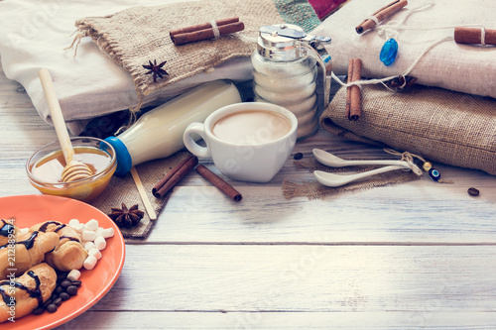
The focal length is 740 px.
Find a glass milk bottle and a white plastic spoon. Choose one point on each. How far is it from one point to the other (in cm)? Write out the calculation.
Glass milk bottle: at (170, 124), depth ≈ 83.5 cm
White plastic spoon: at (344, 163), depth ≈ 81.1 cm
Offset across the image ≈ 19.9 cm
Depth offset = 83.5 − 81.1 = 2.4 cm
Straight-line distance = √(offset across the image² + depth offset²) = √(19.9² + 2.4²) = 20.0 cm
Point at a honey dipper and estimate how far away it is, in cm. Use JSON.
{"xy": [62, 133], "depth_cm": 78.0}
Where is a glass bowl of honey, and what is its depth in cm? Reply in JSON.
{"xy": [56, 164], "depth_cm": 78.5}
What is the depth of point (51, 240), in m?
0.658
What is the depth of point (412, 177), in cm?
79.5
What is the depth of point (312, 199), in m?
0.773
